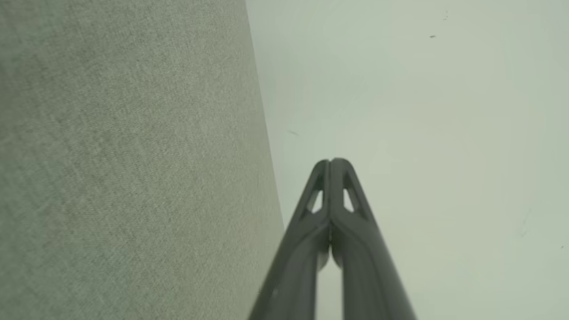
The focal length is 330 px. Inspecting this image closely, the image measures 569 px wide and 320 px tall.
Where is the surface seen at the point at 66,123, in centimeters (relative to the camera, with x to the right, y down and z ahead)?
(-10.0, -1.7, 16.2)

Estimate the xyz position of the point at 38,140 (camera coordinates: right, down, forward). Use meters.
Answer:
(-0.104, -0.008, 0.149)

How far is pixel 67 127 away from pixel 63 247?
55 millimetres

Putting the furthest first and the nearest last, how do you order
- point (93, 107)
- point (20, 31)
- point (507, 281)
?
point (507, 281)
point (93, 107)
point (20, 31)

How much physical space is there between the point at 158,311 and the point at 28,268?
3.95 inches

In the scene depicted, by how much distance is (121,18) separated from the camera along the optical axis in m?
0.197

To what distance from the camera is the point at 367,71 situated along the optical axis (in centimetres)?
48.4

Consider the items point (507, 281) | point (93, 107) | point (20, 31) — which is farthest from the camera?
point (507, 281)

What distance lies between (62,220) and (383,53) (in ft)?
1.426

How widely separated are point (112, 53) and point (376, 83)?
38.8 cm

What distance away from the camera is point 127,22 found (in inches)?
7.91

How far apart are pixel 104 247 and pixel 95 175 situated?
39 mm

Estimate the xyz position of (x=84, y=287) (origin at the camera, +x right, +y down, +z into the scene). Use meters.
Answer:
(-0.099, 0.063, 0.173)

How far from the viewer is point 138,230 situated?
21.0 centimetres

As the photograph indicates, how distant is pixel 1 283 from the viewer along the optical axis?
0.446 ft

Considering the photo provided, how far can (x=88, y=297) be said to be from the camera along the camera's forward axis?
0.574 ft

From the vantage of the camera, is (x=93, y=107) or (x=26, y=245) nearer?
(x=26, y=245)

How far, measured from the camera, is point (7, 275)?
13.8 centimetres

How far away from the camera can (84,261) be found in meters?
0.173

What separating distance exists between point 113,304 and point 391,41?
445 millimetres

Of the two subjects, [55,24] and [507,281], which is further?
[507,281]

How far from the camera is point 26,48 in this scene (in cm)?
14.3
